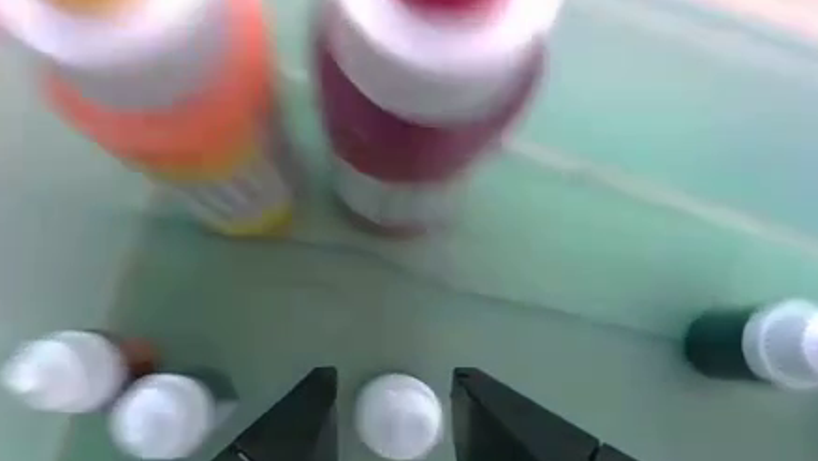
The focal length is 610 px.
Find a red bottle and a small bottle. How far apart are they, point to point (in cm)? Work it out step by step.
Red bottle: pixel (433, 27), depth ≈ 6.9 cm
Small bottle: pixel (794, 345), depth ≈ 12.1 cm
Gap across the image ≈ 8.9 cm
Depth gap = 12.1 - 6.9 = 5.2 cm
Distance = sqrt(gap across the image^2 + depth gap^2) = sqrt(8.9^2 + 5.2^2) = 10.3 cm
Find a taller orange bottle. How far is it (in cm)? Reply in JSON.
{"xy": [146, 30], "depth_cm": 7.0}
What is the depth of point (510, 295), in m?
0.16
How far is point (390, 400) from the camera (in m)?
0.14
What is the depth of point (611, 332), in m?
0.16
